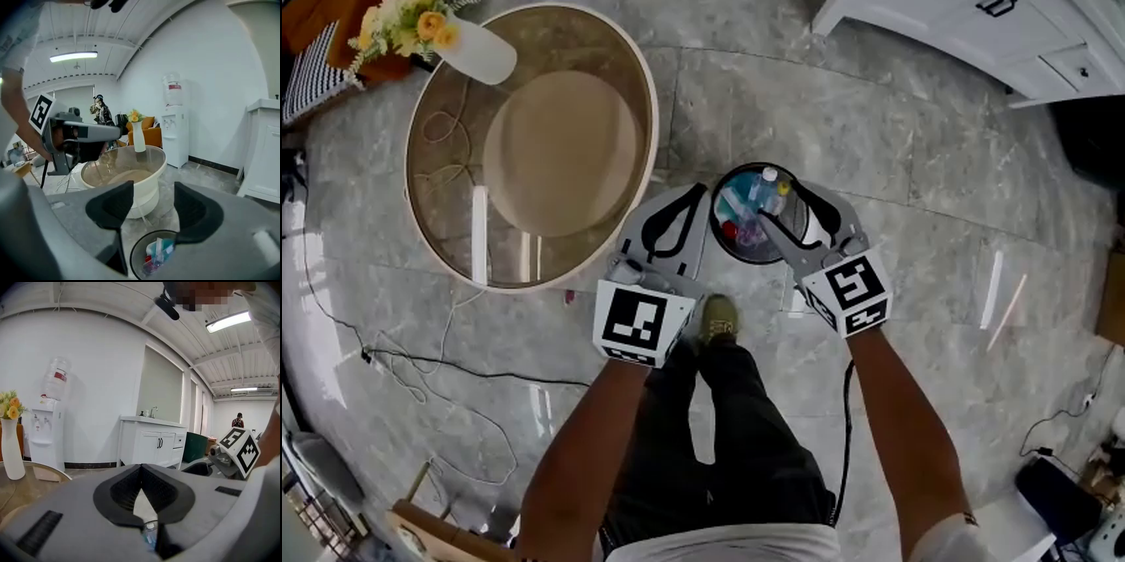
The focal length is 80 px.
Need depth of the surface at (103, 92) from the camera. ~327 cm
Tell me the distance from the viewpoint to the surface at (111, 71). ~289 cm
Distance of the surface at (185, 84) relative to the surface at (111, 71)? ~341 cm
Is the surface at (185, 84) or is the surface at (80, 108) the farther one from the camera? The surface at (80, 108)
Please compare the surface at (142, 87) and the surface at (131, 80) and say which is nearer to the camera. The surface at (142, 87)
